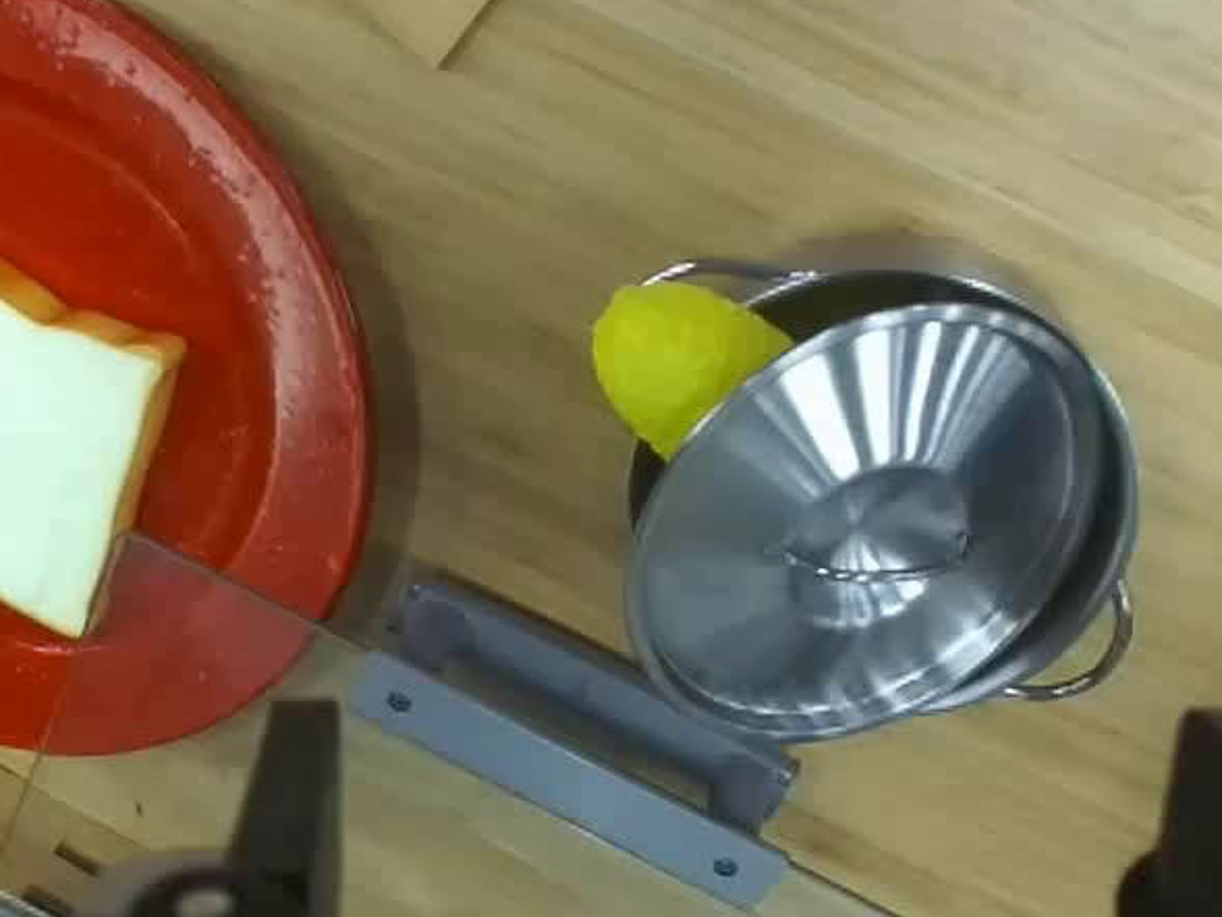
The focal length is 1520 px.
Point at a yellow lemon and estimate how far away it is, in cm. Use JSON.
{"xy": [679, 343], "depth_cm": 32.9}
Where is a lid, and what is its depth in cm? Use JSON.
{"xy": [864, 523], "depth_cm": 35.4}
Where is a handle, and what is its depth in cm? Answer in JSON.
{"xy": [1104, 669], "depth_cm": 43.9}
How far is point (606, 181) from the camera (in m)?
0.411
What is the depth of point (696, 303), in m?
0.335
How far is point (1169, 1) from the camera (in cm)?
36.2
